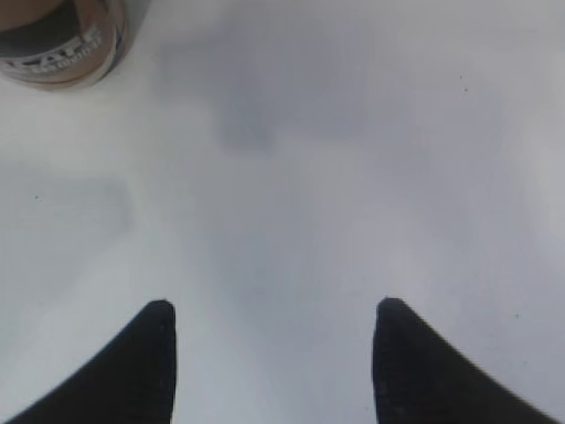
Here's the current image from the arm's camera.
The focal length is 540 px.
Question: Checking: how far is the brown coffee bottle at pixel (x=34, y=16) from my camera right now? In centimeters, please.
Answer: 14.4 cm

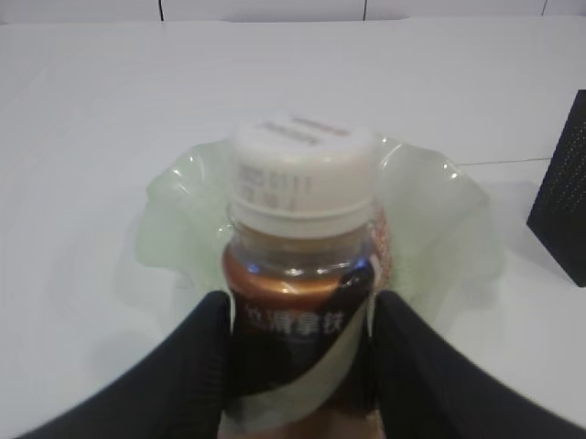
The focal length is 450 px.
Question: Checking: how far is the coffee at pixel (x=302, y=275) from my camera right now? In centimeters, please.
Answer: 10.0 cm

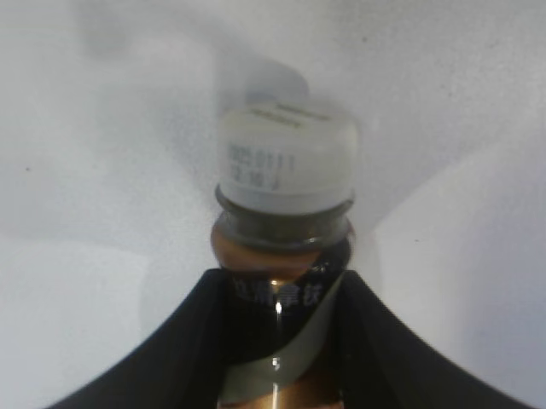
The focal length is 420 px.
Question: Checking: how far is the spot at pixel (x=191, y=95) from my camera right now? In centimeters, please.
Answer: 11.0 cm

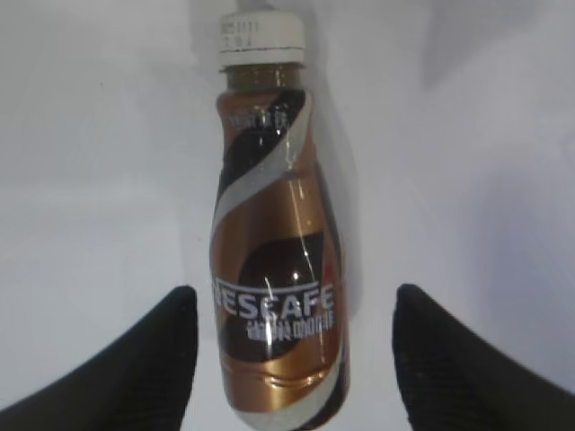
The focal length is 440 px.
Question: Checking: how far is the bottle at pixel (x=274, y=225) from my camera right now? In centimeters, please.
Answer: 16.1 cm

